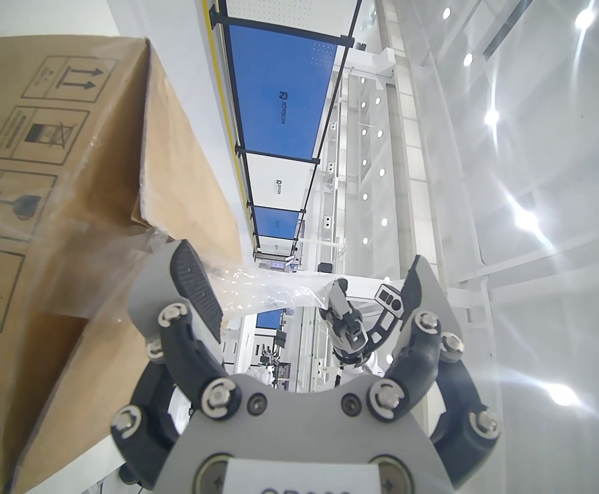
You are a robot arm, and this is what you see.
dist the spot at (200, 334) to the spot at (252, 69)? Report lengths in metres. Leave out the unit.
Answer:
2.71
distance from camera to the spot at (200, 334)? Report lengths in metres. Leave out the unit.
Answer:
0.08
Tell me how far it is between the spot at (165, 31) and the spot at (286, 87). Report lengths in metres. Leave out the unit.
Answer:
1.28
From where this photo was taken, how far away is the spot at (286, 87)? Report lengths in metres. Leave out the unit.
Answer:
2.24
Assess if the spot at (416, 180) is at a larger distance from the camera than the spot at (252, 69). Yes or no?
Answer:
yes
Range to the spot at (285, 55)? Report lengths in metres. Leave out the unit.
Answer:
1.97
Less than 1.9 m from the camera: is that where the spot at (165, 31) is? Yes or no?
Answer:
yes
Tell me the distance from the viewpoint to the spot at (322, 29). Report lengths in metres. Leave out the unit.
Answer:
1.75
